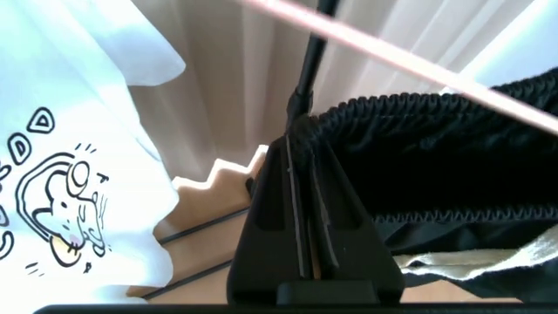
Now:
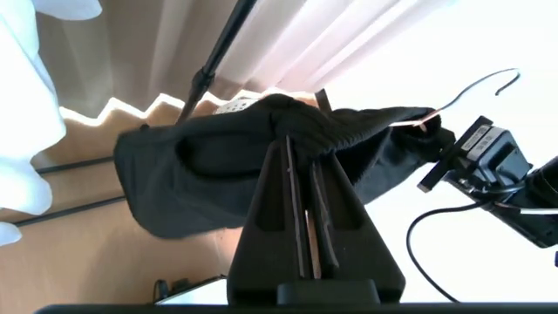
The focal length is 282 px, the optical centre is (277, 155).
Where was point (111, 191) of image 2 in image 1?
[228, 252]
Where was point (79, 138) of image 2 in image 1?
[194, 202]
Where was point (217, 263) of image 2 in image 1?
out of view
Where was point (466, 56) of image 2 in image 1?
out of view
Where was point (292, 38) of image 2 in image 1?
[388, 46]
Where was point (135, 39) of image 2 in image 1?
[225, 93]
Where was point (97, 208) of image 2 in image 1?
[217, 272]
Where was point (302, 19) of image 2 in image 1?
[398, 19]
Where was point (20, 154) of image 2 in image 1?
[141, 228]
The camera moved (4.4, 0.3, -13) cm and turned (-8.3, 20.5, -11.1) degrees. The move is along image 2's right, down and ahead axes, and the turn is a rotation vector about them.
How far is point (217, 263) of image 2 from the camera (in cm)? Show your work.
In image 1: out of view, so can't triangulate
Depth by eye ≈ 116.6 cm
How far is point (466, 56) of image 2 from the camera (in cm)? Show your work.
In image 1: out of view, so can't triangulate
Depth by eye ≈ 95.8 cm
